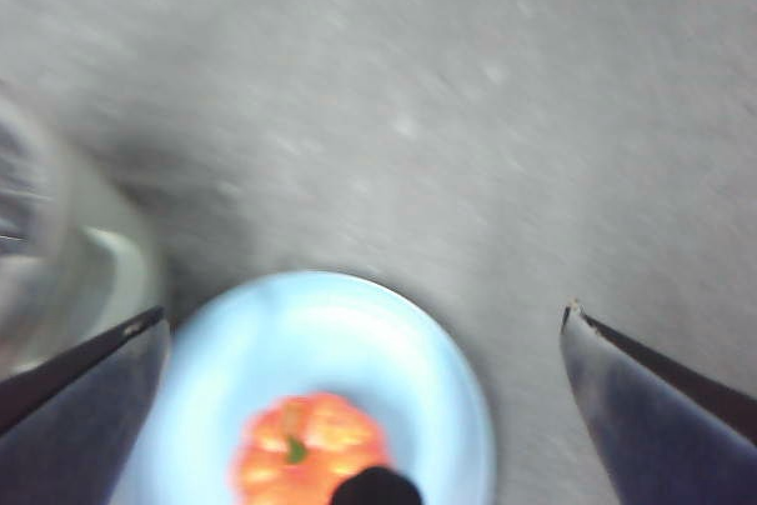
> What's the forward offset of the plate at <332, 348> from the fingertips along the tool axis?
7.2 inches
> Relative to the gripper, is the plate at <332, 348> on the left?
Yes
